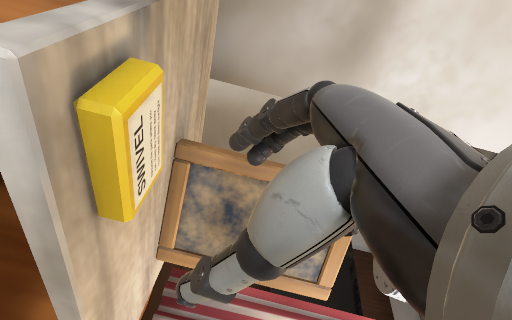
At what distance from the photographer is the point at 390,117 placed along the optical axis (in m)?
0.077

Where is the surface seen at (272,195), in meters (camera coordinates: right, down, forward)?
(0.005, 0.010, 0.085)

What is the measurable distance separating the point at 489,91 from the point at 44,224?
0.498 metres

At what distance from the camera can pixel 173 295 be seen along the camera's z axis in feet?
4.199

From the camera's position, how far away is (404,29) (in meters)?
0.369

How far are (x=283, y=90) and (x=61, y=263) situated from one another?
1.151ft

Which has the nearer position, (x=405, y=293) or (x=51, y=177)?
(x=405, y=293)

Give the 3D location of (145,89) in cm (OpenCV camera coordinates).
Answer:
(-5.1, -3.3, 13.9)

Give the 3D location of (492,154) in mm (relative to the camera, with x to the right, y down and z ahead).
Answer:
(1749, -41, 2222)

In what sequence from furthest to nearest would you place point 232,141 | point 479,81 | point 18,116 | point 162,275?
1. point 162,275
2. point 479,81
3. point 232,141
4. point 18,116

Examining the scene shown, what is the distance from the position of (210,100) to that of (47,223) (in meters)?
2.195

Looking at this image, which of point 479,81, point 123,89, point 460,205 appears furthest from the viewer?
point 479,81

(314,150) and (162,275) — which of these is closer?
(314,150)

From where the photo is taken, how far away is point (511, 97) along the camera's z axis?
15.74 inches

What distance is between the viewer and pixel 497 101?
0.405 meters

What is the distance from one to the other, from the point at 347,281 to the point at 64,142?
2628 mm

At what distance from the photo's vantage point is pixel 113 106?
0.391 feet

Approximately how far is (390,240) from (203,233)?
29.0 cm

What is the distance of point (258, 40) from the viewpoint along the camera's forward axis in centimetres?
39.9

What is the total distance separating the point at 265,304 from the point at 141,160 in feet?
4.451

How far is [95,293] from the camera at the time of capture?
19.2 centimetres

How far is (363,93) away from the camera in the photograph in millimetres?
94
